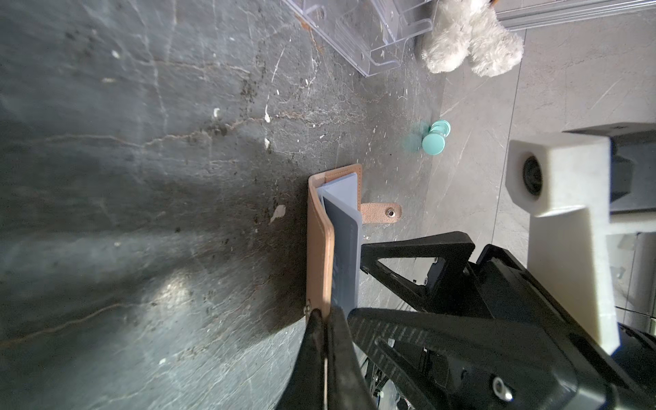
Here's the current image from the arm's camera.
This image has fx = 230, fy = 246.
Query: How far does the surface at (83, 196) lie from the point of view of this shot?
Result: 0.066 m
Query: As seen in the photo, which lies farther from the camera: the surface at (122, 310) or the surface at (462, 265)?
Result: The surface at (462, 265)
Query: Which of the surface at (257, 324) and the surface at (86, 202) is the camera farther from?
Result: The surface at (257, 324)
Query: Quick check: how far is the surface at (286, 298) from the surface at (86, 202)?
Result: 0.116 m
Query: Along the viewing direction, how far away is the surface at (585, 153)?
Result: 0.088 m
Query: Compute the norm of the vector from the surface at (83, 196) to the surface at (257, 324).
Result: 0.103 m
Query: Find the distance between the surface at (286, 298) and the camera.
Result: 0.155 m
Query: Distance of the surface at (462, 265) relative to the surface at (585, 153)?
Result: 0.097 m
